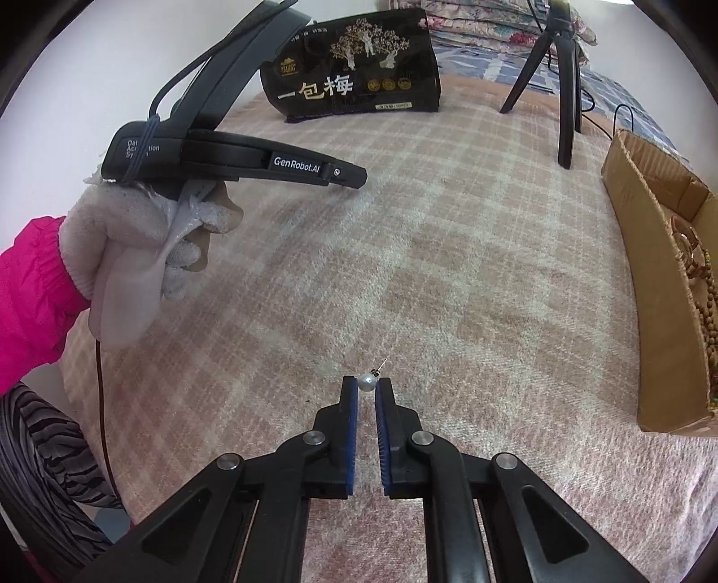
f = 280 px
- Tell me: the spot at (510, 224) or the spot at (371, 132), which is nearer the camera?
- The spot at (510, 224)
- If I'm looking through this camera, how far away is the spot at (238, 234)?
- 21.9 cm
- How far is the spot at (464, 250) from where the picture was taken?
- 16.4 cm
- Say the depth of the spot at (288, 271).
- 18.6 cm
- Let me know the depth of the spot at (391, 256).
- 17.3 cm
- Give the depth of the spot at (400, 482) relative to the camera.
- 6.1 cm
